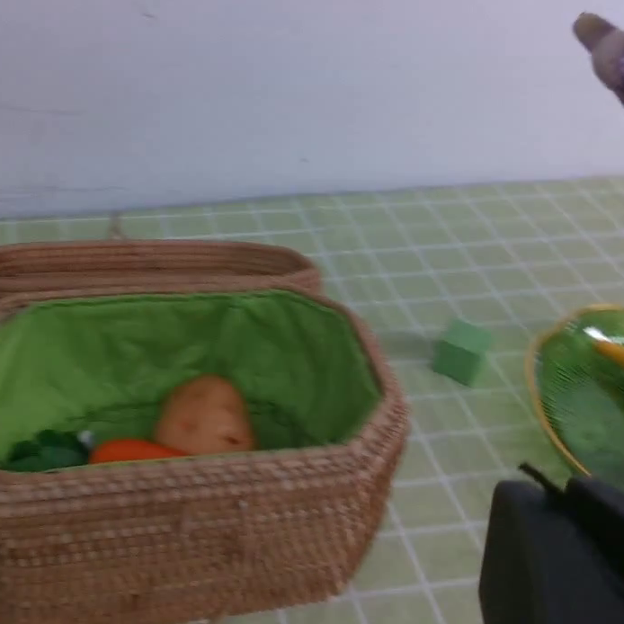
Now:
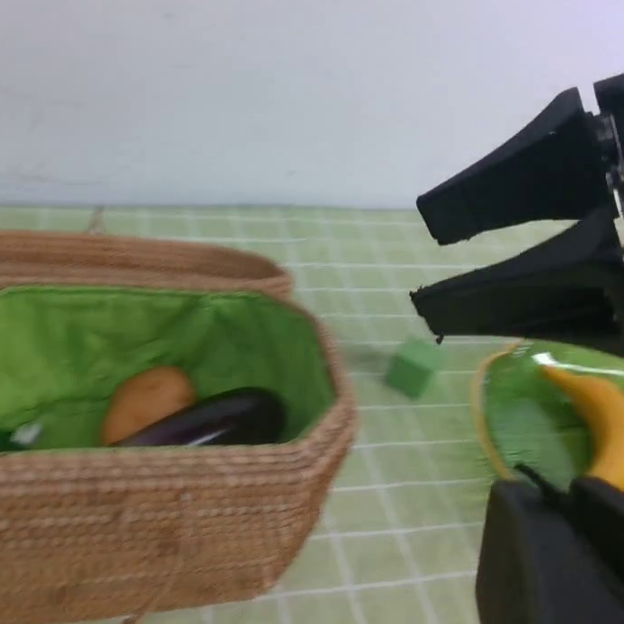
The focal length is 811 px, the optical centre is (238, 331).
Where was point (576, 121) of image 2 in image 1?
moved
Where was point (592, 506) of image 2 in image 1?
on the gripper
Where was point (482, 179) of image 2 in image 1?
moved
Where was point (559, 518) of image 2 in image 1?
on the gripper
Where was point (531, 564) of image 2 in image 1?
on the gripper
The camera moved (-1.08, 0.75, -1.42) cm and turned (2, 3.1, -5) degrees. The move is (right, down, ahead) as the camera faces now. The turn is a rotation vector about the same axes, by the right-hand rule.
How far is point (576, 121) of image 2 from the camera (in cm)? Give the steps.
In image 1: it moved, so can't triangulate
Depth by eye ≈ 29.4 cm
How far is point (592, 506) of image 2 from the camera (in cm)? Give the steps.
In image 1: it moves with the camera, so can't triangulate
Depth by eye ≈ 10.5 cm
